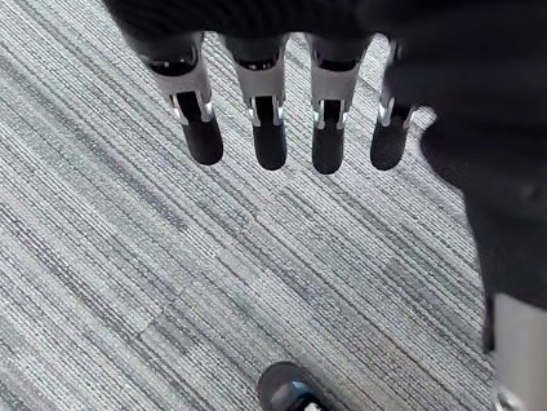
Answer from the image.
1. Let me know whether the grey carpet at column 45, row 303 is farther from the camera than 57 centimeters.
Nope
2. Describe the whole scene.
A robotic hand with black and silver fingers reaches in from the top, above a grey carpet with a streaky, striped pattern. A dark, blurry part fills the right side, and a rounded dark object is partly visible at the bottom edge.
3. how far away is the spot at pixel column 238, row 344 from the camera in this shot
Approximately 42.5 centimeters
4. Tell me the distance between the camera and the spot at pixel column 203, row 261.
Approximately 45.4 centimeters
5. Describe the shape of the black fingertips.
The black fingertips are elongated with rounded ends.
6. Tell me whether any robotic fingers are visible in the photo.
Yes, robotic fingers are visible along the top of the photo.
